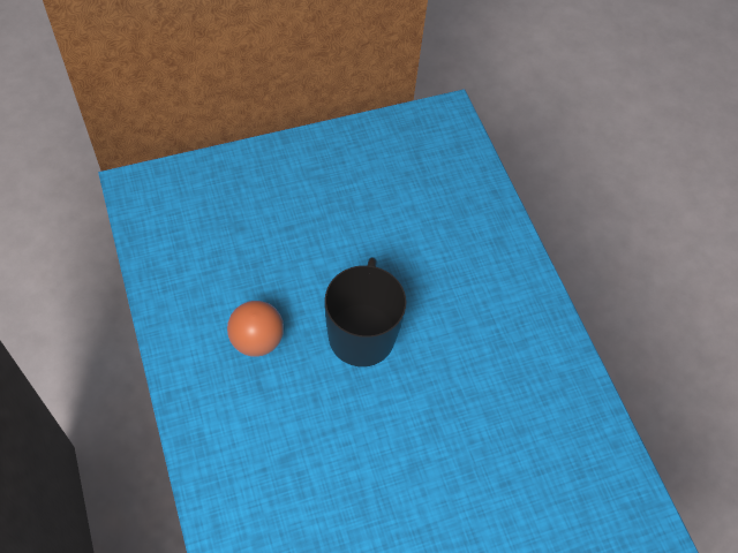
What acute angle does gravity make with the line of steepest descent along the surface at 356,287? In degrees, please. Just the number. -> 3
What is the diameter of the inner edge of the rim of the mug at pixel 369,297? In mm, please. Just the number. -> 90
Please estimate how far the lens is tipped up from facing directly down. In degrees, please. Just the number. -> 30
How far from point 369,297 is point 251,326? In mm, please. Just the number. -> 156
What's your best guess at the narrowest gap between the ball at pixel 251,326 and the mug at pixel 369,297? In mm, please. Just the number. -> 50
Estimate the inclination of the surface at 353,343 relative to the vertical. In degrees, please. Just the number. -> 2
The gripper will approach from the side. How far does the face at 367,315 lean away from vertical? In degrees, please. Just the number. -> 90
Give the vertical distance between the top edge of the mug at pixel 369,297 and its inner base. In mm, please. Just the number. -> 85
